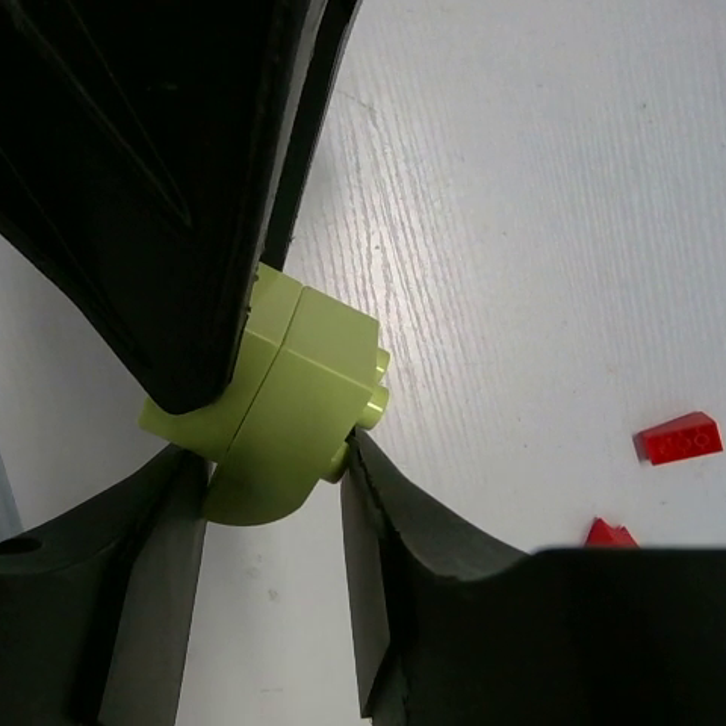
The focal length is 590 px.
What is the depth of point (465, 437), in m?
0.293
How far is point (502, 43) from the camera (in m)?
0.279
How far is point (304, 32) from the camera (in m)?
0.072
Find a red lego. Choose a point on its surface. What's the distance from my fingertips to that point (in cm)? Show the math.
Where the fingertips would meet: pixel (276, 438), depth ≈ 14.9 cm
Red lego: pixel (688, 437), depth ≈ 28.9 cm
Ahead = object depth - fingertip depth = 28.9 - 14.9 = 14.0 cm
Right of the fingertips ≈ 19.7 cm
Down from the fingertips ≈ 1.6 cm
Straight-line distance = sqrt(ahead^2 + right^2 + down^2) = sqrt(14.0^2 + 19.7^2 + 1.6^2) = 24.2 cm
